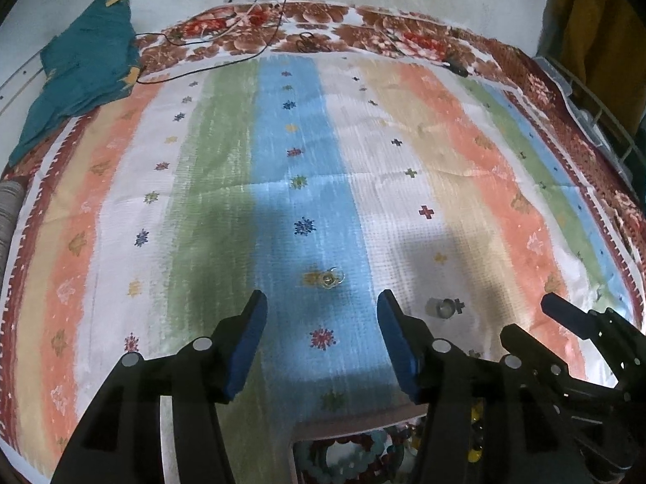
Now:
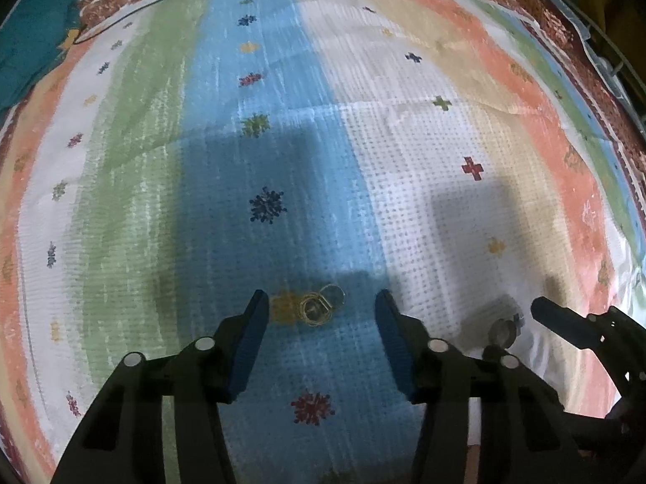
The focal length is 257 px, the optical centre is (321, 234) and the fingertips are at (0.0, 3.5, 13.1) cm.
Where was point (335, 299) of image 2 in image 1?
[339, 276]
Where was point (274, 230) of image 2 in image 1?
[308, 239]
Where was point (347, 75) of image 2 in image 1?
[353, 156]
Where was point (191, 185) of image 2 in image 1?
[259, 211]
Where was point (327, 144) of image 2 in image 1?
[339, 196]
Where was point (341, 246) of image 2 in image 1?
[344, 249]
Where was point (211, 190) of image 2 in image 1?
[272, 215]
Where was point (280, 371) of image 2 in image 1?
[305, 313]
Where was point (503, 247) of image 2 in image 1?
[446, 258]
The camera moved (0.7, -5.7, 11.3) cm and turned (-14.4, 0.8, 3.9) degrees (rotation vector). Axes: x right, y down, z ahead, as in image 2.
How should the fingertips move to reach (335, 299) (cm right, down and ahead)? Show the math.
In image 1: (339, 276)
Lens distortion: small
Corrected for the turn = (339, 276) rotated by (14.4, -0.8, -3.9) degrees = (336, 210)
Parallax in y = 210 - 299 = -89 px
Pixels from centre = 210 - 234 = -24 px
Depth = (focal length * move down - pixels from centre * move ahead) / parallax = (257 * (-5.7) - (-24) * 11.3) / (-89) = (-1464.9 - (-271.2)) / (-89) = -1193.7 / (-89) = 13.4 cm
Right of the camera = (x - centre x) * depth / focal length = (335 - 321) * 13.4 / 257 = 0.7 cm
Down from the camera = (y - centre y) * depth / focal length = (299 - 234) * 13.4 / 257 = 3.4 cm
From the fingertips = (right, down, depth) - fingertips = (0.7, 3.4, 13.4) - (0.0, 3.5, 13.1) = (0.7, -0.1, 0.3) cm
Between the fingers? yes
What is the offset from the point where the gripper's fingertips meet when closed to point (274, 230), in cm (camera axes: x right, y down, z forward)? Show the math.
In image 1: (308, 239)
Lens distortion: small
Corrected for the turn = (308, 239) rotated by (14.4, -0.8, -3.9) degrees = (302, 174)
Parallax in y = 174 - 230 = -56 px
Pixels from centre = 174 - 234 = -60 px
Depth = (focal length * move down - pixels from centre * move ahead) / parallax = (257 * (-5.7) - (-60) * 11.3) / (-56) = (-1464.9 - (-678)) / (-56) = -786.9 / (-56) = 14.1 cm
Right of the camera = (x - centre x) * depth / focal length = (274 - 321) * 14.1 / 257 = -2.6 cm
Down from the camera = (y - centre y) * depth / focal length = (230 - 234) * 14.1 / 257 = -0.2 cm
From the fingertips = (right, down, depth) - fingertips = (-2.6, -0.2, 14.1) - (0.0, 3.5, 13.1) = (-2.6, -3.7, 1.0) cm
Between the fingers? no
